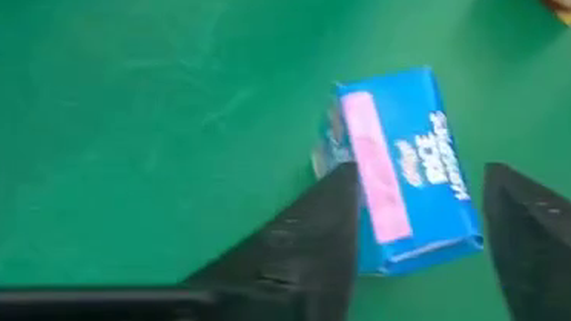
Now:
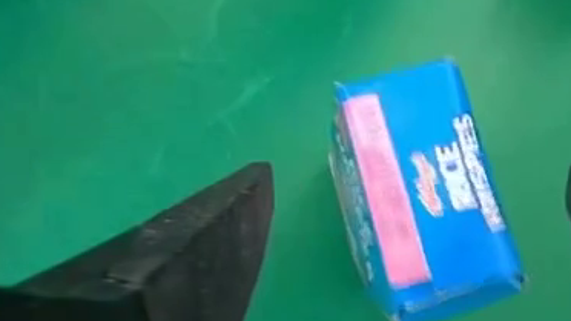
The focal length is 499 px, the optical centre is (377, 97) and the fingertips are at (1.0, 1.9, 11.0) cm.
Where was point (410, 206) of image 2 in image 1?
[396, 180]
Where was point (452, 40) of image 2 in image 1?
[425, 54]
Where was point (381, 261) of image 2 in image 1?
[371, 223]
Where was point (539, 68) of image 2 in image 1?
[496, 83]
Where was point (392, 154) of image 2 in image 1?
[382, 140]
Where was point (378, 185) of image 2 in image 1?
[370, 164]
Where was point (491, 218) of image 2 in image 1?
[458, 191]
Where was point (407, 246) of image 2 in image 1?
[394, 211]
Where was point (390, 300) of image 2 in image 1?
[378, 253]
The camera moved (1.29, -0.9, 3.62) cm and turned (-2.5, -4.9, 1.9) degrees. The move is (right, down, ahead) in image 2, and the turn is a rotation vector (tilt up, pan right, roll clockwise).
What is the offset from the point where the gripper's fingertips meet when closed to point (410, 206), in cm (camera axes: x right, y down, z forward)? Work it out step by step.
In image 1: (396, 180)
Lens distortion: small
With the camera's turn undone = (396, 180) rotated by (2.5, 4.9, -1.9) degrees = (441, 157)
Disparity in y = 157 − 206 = -49 px
Pixels from centre = 157 − 97 = 60 px
Depth = (focal length × move down − pixels from centre × move ahead) ÷ disparity = (499 × (-0.9) − 60 × 3.62) ÷ (-49) = (-449.1 − 217.2) ÷ (-49) = -666.3 ÷ (-49) = 13.6 cm
Right of the camera = (x − centre x) × depth ÷ focal length = (410 − 377) × 13.6 ÷ 499 = 0.9 cm
Down from the camera = (y − centre y) × depth ÷ focal length = (206 − 97) × 13.6 ÷ 499 = 3.0 cm
From the fingertips = (right, down, depth) − fingertips = (0.9, 3.0, 13.6) − (1.0, 1.9, 11.0) = (-0.1, 1.1, 2.6) cm
Is that point where the fingertips would close? no
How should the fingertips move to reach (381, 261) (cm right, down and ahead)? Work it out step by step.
In image 1: (371, 223)
Lens distortion: small
With the camera's turn undone = (371, 223) rotated by (2.5, 4.9, -1.9) degrees = (417, 200)
Disparity in y = 200 − 261 = -61 px
Pixels from centre = 200 − 97 = 103 px
Depth = (focal length × move down − pixels from centre × move ahead) ÷ disparity = (499 × (-0.9) − 103 × 3.62) ÷ (-61) = (-449.1 − 372.86) ÷ (-61) = -821.96 ÷ (-61) = 13.5 cm
Right of the camera = (x − centre x) × depth ÷ focal length = (381 − 377) × 13.5 ÷ 499 = 0.1 cm
Down from the camera = (y − centre y) × depth ÷ focal length = (261 − 97) × 13.5 ÷ 499 = 4.4 cm
From the fingertips = (right, down, depth) − fingertips = (0.1, 4.4, 13.5) − (1.0, 1.9, 11.0) = (-0.9, 2.5, 2.5) cm
Is that point where the fingertips would close? no
